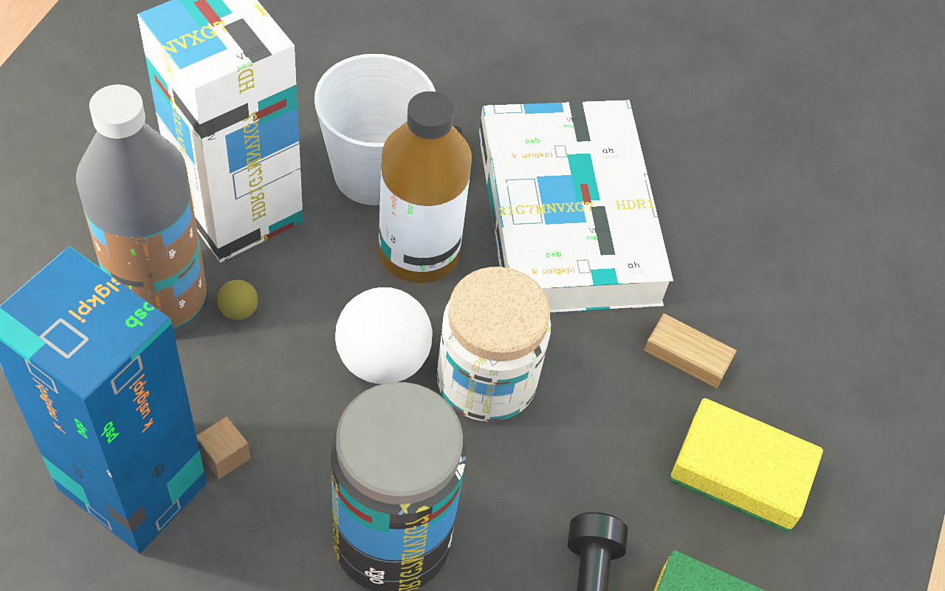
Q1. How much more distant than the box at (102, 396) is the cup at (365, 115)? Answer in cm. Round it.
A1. 33 centimeters.

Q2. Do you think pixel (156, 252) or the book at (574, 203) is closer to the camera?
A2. Pixel (156, 252).

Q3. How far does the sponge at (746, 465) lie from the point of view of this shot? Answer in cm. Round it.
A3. 86 centimeters.

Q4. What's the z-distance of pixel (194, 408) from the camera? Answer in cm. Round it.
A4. 88 centimeters.

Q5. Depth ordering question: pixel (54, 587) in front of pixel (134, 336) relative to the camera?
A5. No.

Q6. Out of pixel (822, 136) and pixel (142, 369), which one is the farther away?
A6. Pixel (822, 136).

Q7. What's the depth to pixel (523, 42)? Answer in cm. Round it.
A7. 109 centimeters.

